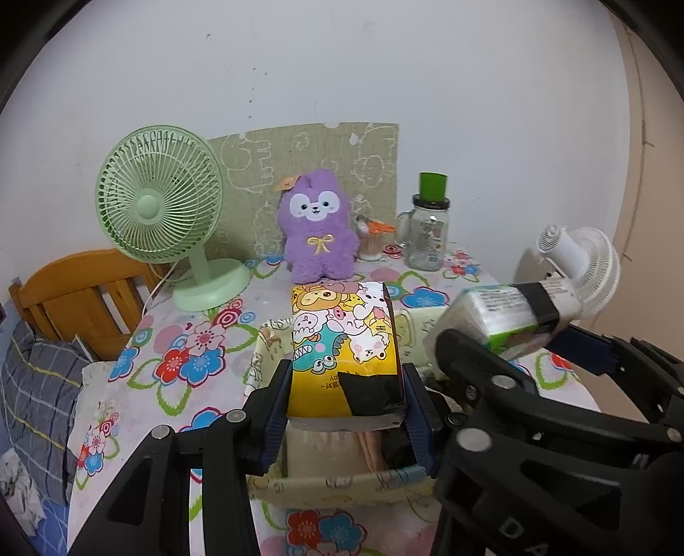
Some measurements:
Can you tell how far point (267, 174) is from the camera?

Relative to the camera, point (267, 174) sits at a depth of 48.2 cm.

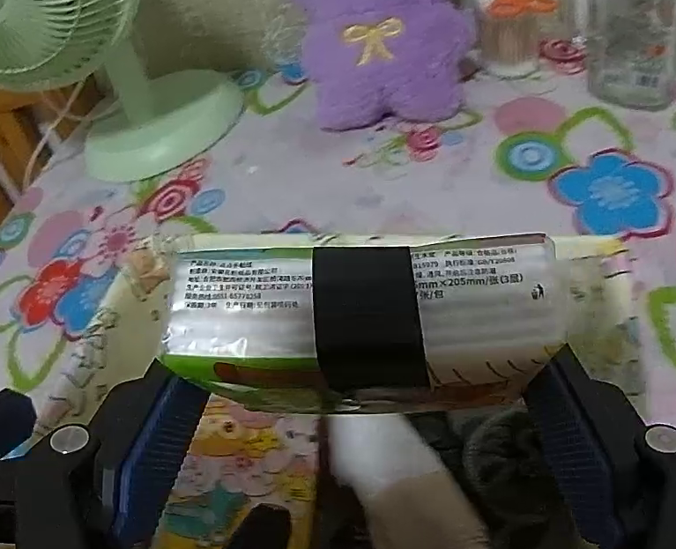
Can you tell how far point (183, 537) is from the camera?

Relative to the camera, point (183, 537) sits at a depth of 15.8 cm.

